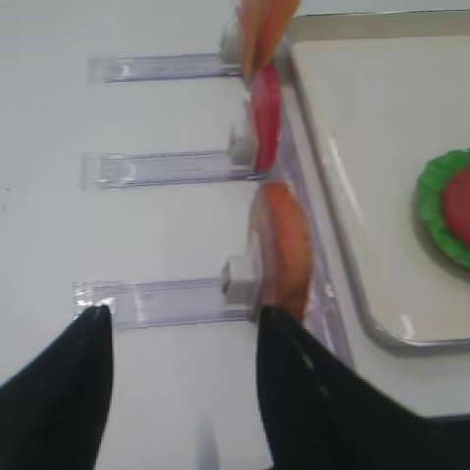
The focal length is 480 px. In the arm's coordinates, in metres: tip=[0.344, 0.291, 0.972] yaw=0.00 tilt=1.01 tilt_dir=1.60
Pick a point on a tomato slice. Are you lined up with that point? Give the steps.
Tomato slice: at (265, 133)
Spot straight below the gripper: (198, 463)
Error right in the image ≈ 0.056 m
Error up in the image ≈ 0.209 m
Image right, in the arm's axes = (cos(yaw), sin(yaw)) = (cos(0.00), sin(0.00)) = (1.000, 0.000)
Image up, in the arm's axes = (-sin(yaw), cos(yaw)) = (0.000, 1.000)
Move = error right × image right + error up × image up = 0.056 × (1.000, 0.000) + 0.209 × (0.000, 1.000) = (0.056, 0.209) m
Goal = tip + move = (0.344, 0.291) + (0.056, 0.209) = (0.400, 0.500) m
Distance to move = √(0.056² + 0.209²) = 0.216 m
Lined up (within 0.02 m)? 0.216 ≥ 0.02, so no
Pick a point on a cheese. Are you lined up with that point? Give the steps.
Cheese: at (263, 24)
Spot straight below the gripper: (198, 463)
Error right in the image ≈ 0.068 m
Error up in the image ≈ 0.343 m
Image right, in the arm's axes = (cos(yaw), sin(yaw)) = (cos(0.00), sin(0.00)) = (1.000, 0.000)
Image up, in the arm's axes = (-sin(yaw), cos(yaw)) = (0.000, 1.000)
Move = error right × image right + error up × image up = 0.068 × (1.000, 0.000) + 0.343 × (0.000, 1.000) = (0.068, 0.343) m
Goal = tip + move = (0.344, 0.291) + (0.068, 0.343) = (0.412, 0.634) m
Distance to move = √(0.068² + 0.343²) = 0.350 m
Lined up (within 0.02 m)? 0.350 ≥ 0.02, so no
